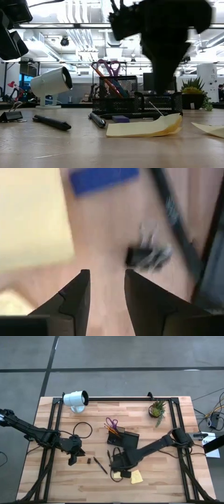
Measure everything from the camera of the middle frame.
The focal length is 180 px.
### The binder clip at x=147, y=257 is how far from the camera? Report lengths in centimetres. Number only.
16.0

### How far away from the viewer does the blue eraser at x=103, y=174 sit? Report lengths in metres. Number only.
0.127

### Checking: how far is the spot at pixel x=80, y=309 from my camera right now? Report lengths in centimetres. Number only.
6.3

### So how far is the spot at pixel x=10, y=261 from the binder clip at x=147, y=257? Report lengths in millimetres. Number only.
112

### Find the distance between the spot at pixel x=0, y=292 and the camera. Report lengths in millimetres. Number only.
137

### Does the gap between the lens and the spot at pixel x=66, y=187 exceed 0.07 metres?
Yep.

